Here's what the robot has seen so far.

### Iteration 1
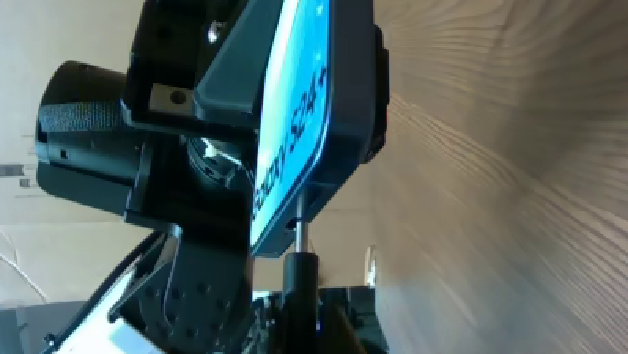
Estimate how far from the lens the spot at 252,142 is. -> 0.20 metres.
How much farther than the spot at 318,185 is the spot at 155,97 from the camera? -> 0.10 metres.

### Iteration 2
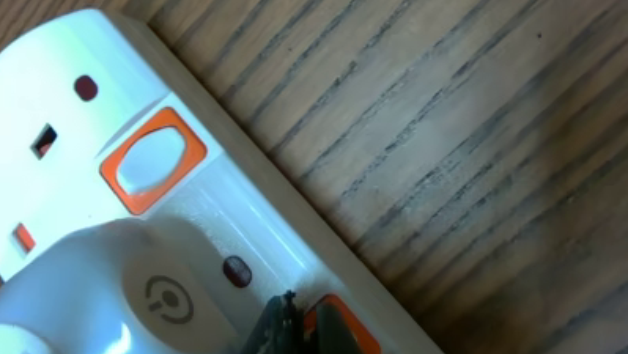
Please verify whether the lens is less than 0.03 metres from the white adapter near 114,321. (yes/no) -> No.
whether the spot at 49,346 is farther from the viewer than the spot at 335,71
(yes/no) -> No.
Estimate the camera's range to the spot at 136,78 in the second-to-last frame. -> 0.19 metres.
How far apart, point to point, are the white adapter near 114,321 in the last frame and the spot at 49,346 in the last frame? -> 0.01 metres.
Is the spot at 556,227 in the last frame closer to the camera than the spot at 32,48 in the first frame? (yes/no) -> Yes.
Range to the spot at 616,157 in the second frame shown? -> 0.10 metres.
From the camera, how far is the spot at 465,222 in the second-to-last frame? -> 0.46 metres.
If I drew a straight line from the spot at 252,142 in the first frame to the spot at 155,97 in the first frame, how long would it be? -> 0.04 metres.
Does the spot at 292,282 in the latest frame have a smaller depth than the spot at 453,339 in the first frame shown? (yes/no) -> Yes.
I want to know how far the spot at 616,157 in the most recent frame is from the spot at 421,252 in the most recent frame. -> 0.04 metres.
